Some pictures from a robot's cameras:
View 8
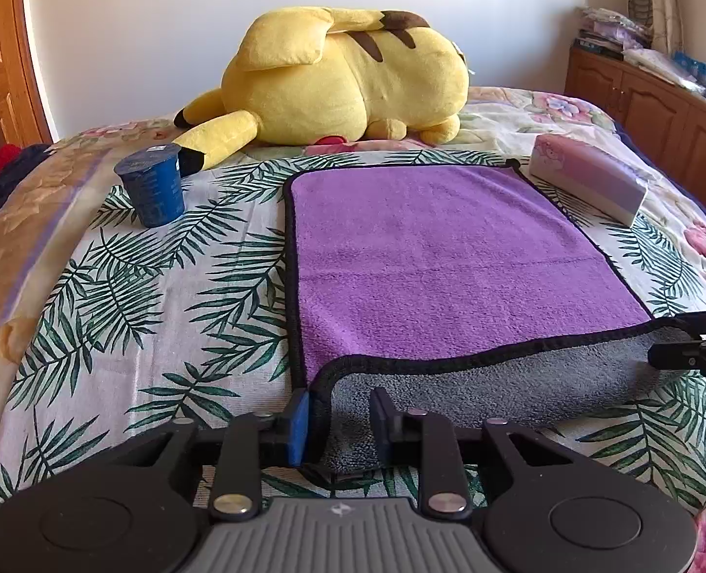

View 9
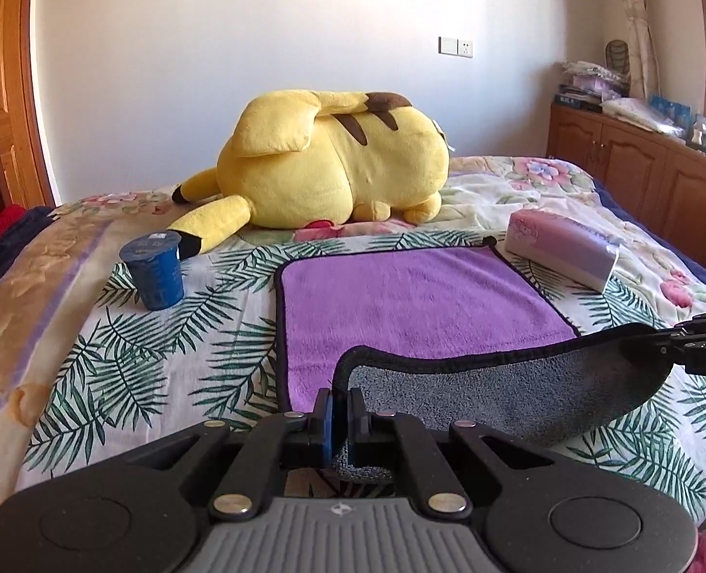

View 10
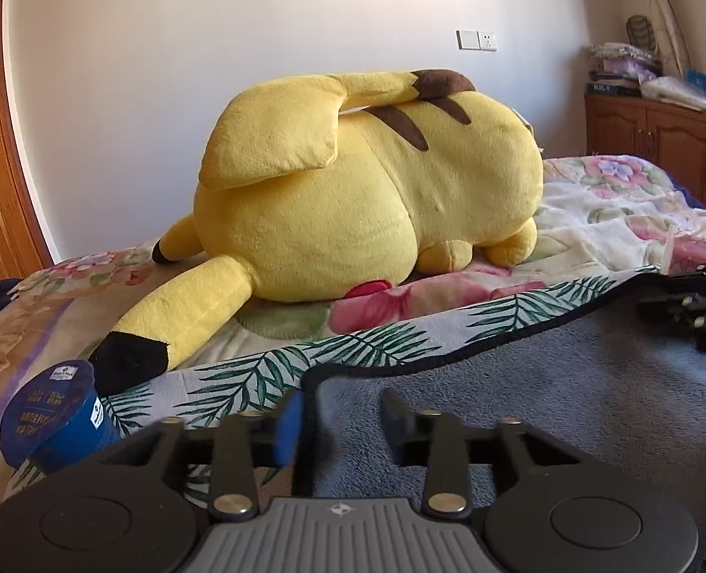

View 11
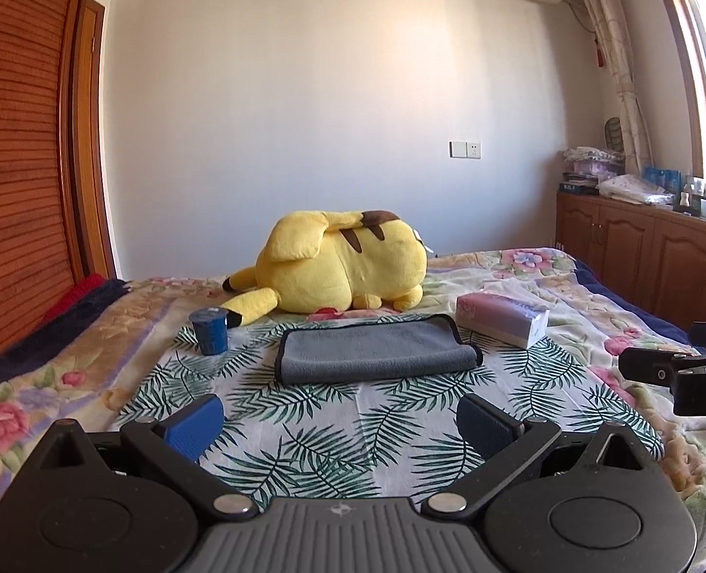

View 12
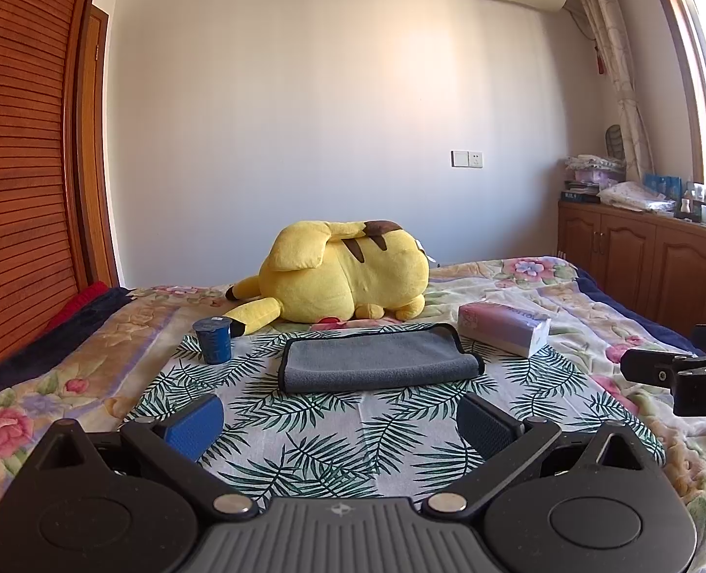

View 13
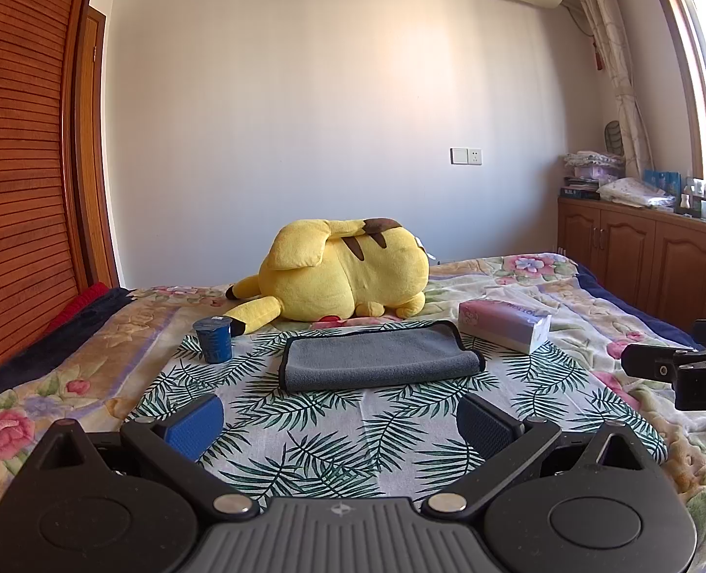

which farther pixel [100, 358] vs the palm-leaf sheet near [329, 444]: pixel [100, 358]
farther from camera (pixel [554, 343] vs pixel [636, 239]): pixel [636, 239]
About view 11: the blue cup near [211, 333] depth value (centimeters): 55.4
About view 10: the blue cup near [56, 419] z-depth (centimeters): 11.7
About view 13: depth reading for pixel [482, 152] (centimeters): 173.4
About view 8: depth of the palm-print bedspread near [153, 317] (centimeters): 22.3
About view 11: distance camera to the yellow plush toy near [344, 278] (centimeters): 78.2
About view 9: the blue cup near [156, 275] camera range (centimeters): 32.3
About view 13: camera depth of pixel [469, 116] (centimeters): 168.1
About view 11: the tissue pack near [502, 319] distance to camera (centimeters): 57.3
